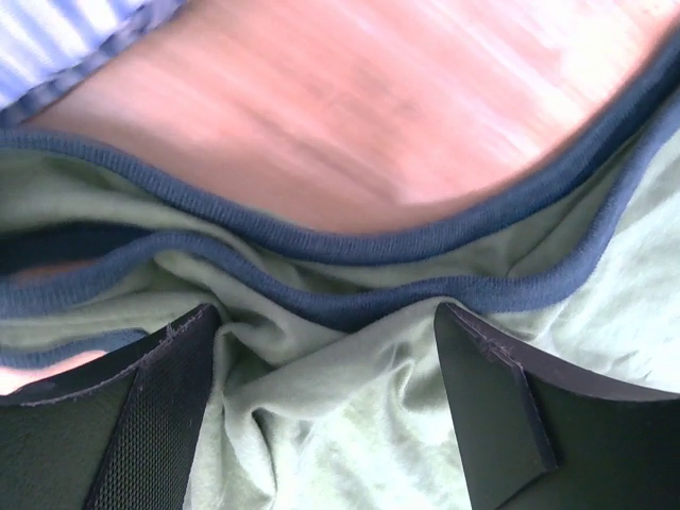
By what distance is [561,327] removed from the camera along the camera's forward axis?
0.17 m

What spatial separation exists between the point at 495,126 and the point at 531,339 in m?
0.08

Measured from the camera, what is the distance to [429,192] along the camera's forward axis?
14.2cm

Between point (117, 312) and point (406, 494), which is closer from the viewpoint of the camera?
point (117, 312)

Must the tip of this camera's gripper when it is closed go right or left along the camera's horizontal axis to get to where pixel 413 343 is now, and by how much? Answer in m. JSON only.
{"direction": "right", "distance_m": 0.029}

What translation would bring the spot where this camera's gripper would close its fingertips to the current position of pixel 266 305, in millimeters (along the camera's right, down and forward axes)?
(-19, -4, -23)

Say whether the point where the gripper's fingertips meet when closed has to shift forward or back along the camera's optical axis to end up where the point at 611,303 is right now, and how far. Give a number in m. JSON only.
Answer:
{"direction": "forward", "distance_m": 0.020}

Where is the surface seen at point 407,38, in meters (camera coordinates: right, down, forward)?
(0.020, -0.066, 0.124)

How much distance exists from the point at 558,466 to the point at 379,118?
104mm

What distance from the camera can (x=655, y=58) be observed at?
0.14 metres

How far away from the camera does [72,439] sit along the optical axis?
0.207 feet

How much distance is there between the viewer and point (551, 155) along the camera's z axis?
0.467ft

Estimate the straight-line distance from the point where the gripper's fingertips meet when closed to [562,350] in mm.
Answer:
102

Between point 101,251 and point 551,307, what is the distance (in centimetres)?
14.7

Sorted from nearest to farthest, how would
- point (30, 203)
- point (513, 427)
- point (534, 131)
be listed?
point (513, 427) → point (30, 203) → point (534, 131)

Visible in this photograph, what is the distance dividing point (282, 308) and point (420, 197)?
5.9cm

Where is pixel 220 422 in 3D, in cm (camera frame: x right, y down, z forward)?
(-4.1, 5.6, 14.0)

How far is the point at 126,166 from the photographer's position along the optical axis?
0.12m

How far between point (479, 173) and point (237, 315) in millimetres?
93

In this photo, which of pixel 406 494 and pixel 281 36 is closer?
pixel 281 36

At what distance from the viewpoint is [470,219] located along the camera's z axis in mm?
144

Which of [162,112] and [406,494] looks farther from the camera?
[406,494]

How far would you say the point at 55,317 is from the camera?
120 mm

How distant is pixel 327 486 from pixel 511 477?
10.8cm

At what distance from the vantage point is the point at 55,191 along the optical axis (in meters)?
0.12

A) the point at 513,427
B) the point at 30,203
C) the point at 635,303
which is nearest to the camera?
the point at 513,427

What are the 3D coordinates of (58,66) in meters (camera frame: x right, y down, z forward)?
(-0.067, -0.045, 0.098)
